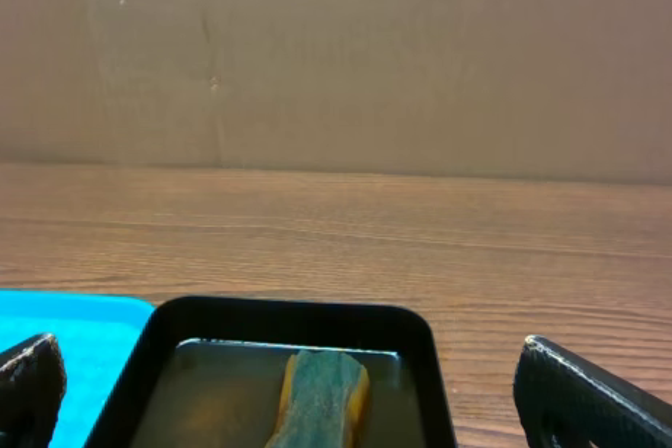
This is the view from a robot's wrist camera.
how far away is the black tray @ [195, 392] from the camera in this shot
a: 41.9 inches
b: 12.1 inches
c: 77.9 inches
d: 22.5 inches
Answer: b
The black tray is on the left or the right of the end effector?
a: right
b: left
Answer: b
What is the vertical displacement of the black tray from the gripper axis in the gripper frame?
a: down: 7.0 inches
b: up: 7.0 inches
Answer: a
